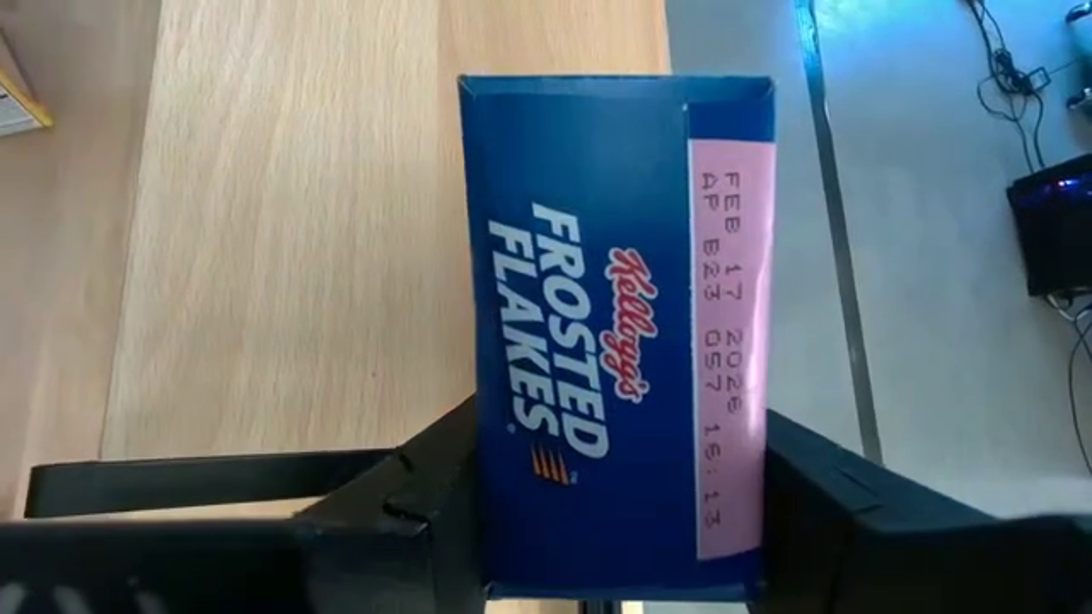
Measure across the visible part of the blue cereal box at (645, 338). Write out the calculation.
Actual size ≈ 3.8 cm
Endpoints: (476, 338), (766, 338)
Size in pixels = 766 - 476 = 290 px
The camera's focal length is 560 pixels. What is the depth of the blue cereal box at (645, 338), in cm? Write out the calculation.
Distance = focal length · actual size / size in pixels = 560 · 3.8 / 290 = 7.3 cm
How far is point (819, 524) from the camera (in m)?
0.063
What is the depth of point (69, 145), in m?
0.285
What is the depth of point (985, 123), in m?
2.246
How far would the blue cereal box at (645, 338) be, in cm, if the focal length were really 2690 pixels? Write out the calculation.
Distance = focal length · actual size / size in pixels = 2690 · 3.8 / 290 = 35.2 cm
